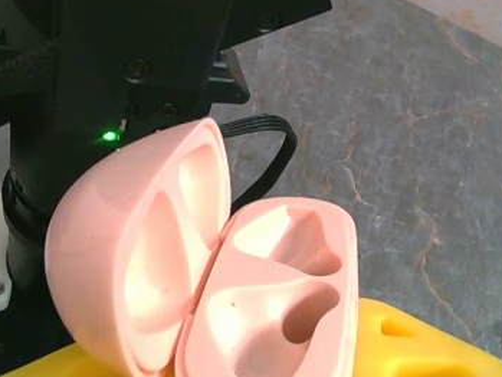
The pale pink charging case located at (272, 333): which way does the lid have to move to get there, right or left?
(A) right (B) left
(A)
Is the lid narrow enough for gripper fingers that max out at 0.4 in?
(A) Yes (B) No
(B)
